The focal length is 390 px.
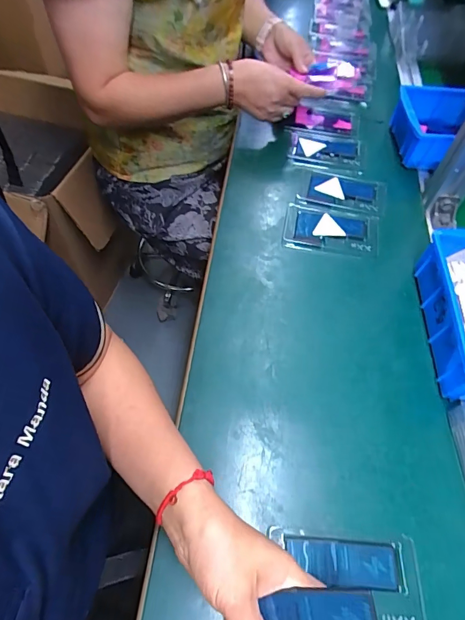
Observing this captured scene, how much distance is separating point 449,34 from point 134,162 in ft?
2.060

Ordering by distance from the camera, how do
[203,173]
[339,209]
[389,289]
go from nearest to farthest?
[389,289], [339,209], [203,173]

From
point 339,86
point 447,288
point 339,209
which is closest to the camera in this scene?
point 447,288

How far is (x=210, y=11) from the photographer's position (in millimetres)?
607

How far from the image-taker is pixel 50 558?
0.251 metres

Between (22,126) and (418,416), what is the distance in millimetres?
1297

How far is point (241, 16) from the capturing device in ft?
2.097

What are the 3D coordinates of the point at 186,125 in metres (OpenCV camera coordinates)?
(-0.086, -0.342, 0.719)

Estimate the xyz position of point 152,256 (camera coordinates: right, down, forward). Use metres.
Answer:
(-0.273, -0.182, 1.320)

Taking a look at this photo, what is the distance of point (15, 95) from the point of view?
109.1 centimetres

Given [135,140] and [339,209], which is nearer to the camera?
[339,209]

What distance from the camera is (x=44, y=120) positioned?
111.0 cm

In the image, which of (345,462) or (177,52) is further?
(177,52)

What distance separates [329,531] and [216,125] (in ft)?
2.322

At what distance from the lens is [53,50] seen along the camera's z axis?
1.189 meters

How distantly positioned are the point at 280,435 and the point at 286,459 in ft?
0.077

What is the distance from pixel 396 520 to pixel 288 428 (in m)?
0.124

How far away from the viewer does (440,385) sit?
16.91 inches

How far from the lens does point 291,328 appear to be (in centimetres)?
46.9

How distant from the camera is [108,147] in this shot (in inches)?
30.40

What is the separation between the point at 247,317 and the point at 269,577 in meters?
0.265

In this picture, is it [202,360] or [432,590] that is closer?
[432,590]

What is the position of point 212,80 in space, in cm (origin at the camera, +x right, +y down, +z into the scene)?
(-2.9, -33.7, 57.2)
